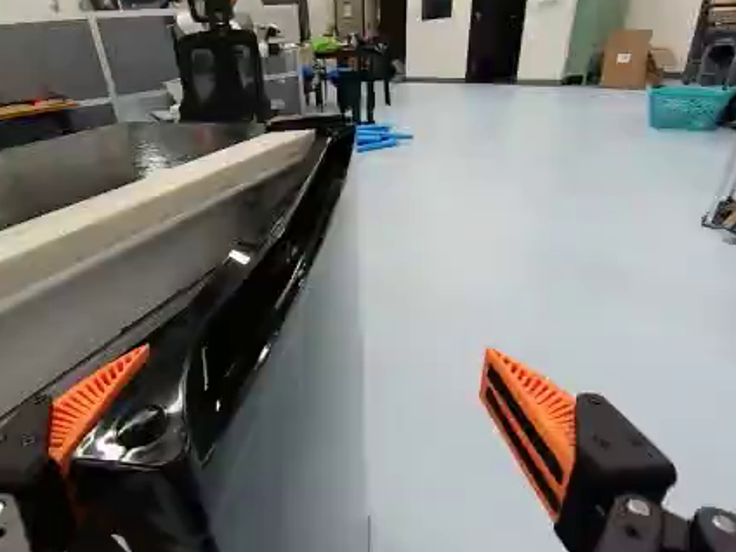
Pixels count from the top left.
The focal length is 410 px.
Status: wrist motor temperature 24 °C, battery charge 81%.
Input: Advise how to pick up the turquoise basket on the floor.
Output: Grip it by the rim
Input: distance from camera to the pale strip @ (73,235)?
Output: 23 cm
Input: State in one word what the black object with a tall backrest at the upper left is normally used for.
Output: Sitting
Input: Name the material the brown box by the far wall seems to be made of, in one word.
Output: Cardboard
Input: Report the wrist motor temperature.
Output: 24 °C
